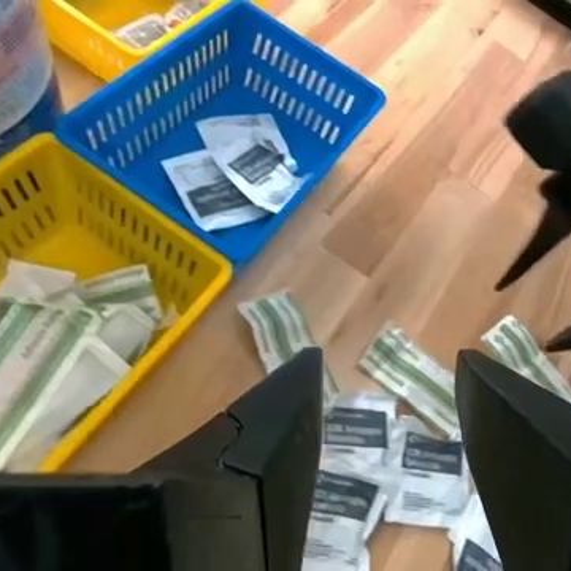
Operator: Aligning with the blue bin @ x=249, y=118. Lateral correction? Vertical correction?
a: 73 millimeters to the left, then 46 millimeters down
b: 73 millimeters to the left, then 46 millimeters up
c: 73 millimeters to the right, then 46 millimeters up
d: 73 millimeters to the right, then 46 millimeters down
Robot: b
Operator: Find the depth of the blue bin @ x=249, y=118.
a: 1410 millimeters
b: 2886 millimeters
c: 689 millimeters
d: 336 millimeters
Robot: d
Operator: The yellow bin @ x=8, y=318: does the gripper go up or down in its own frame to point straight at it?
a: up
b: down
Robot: b
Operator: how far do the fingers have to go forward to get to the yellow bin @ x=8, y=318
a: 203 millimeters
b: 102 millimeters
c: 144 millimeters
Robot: b
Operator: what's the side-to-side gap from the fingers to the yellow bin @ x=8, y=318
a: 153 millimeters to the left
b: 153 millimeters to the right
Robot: a
